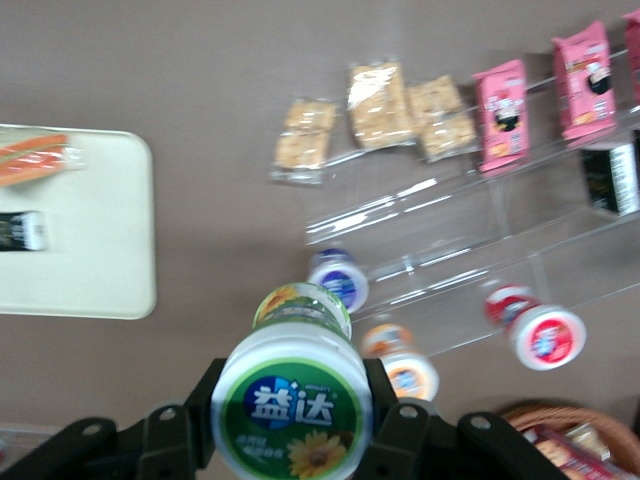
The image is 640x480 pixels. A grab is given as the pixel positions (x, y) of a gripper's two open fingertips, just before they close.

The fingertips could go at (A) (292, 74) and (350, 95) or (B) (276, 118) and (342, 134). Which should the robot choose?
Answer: B

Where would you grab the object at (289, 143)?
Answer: [[275, 131], [335, 149]]

